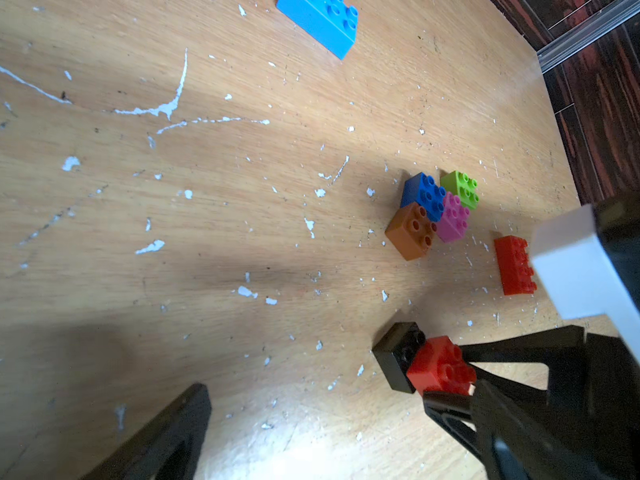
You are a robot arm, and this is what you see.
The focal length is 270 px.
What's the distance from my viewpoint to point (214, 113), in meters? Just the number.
0.166
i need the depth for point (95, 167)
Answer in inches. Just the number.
5.1
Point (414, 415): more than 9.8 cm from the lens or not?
Yes
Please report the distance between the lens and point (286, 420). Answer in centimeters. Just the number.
14.7
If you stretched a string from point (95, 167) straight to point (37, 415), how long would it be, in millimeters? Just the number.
95
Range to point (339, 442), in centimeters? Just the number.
15.9
